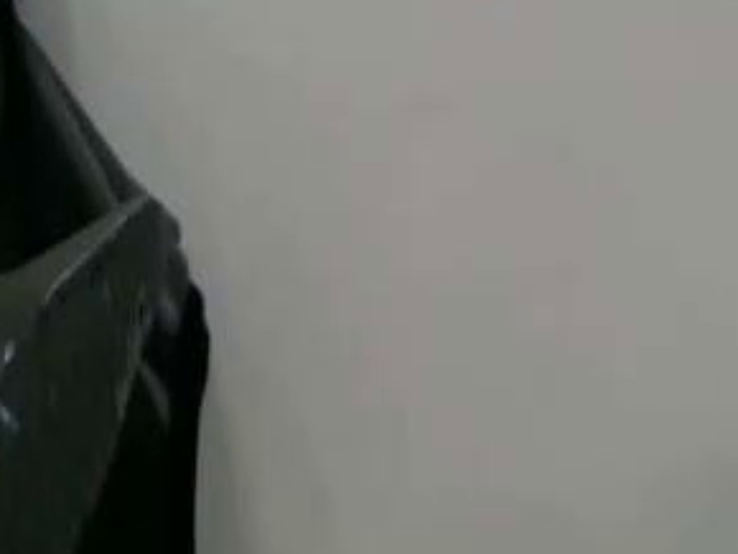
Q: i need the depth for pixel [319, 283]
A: That's 46.3 centimeters.
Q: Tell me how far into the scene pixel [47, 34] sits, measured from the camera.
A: 45.0 centimeters.
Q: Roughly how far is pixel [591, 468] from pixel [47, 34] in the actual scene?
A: It comes to 35.1 centimeters.
